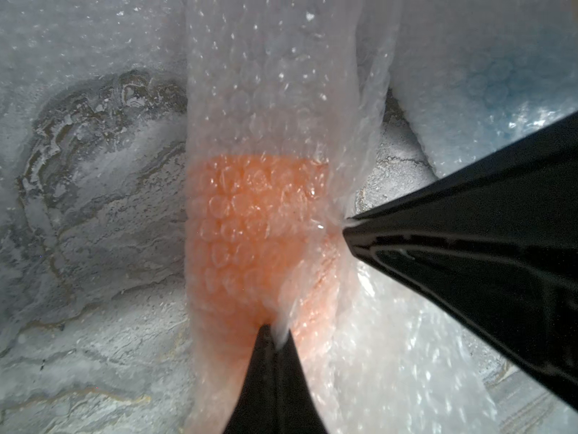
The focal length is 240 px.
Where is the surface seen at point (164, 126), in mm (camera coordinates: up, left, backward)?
(60, 87, -163)

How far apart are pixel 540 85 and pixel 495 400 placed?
225mm

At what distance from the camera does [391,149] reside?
0.664 ft

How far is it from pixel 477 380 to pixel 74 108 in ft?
1.15

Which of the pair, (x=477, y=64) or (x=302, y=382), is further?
(x=477, y=64)

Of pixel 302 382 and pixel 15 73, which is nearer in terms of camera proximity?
pixel 302 382

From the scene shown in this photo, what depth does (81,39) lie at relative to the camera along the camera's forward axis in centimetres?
15.2

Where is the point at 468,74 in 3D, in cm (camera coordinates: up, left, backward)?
(7.7, -10.3, -14.1)

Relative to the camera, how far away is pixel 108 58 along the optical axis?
0.16 m

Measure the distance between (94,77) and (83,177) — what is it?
6.4cm

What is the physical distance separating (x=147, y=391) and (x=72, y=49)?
0.22 metres

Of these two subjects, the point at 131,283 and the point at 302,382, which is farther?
the point at 131,283

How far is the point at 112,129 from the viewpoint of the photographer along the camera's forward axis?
15.6 cm

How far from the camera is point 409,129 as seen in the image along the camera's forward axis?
0.21 meters

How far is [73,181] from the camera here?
0.492 ft

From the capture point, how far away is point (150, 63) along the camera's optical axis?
0.16 m

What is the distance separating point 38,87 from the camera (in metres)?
0.15

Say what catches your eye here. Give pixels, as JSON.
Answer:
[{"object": "orange wine glass", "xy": [255, 225]}, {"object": "bubble wrap roll", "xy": [274, 93]}]
